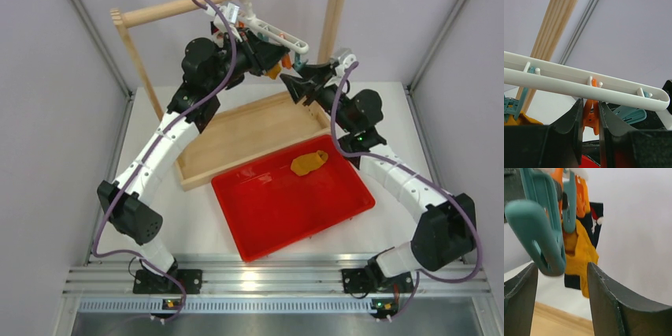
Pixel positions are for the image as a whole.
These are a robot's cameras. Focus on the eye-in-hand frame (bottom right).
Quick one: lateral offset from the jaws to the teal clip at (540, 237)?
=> left 0.9 centimetres
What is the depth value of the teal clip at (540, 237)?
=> 8.4 centimetres
